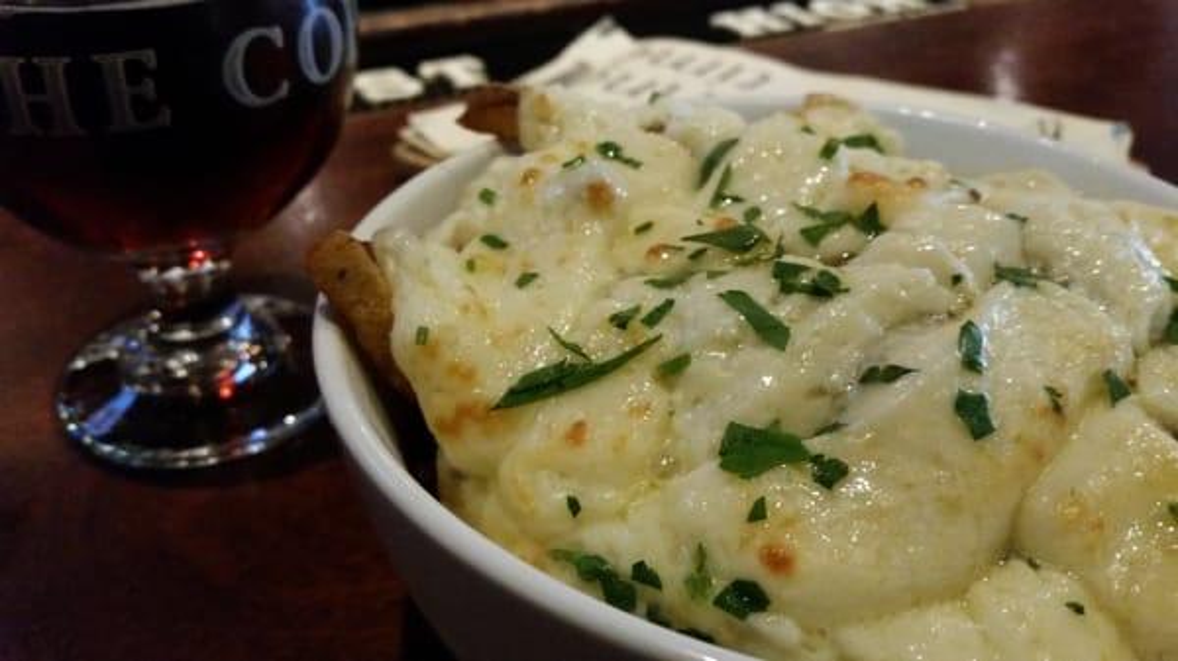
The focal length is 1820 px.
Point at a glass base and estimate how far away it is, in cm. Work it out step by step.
Location: (205, 399)
Edge pixels: (57, 416), (311, 367)
Size in the image = sqrt((311 - 57)^2 + (416 - 367)^2) = 259 px
True size ≈ 5.9 cm
Distance = focal length * true size / size in the image = 1820 * 5.9 / 259 = 41.5 cm
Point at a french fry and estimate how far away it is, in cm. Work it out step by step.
Location: (358, 299)
Edge pixels: (328, 234), (409, 397)
Size in the image = sqrt((409 - 328)^2 + (397 - 234)^2) = 182 px
True size ≈ 3.2 cm
Distance = focal length * true size / size in the image = 1820 * 3.2 / 182 = 32.0 cm
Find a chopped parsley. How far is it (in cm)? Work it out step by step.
Location: (564, 377)
Edge pixels: (491, 406), (660, 338)
Size in the image = sqrt((660 - 491)^2 + (406 - 338)^2) = 182 px
True size ≈ 3.0 cm
Distance = focal length * true size / size in the image = 1820 * 3.0 / 182 = 30.0 cm
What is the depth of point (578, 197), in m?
0.33
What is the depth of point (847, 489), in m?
0.28
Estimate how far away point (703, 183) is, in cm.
34.7
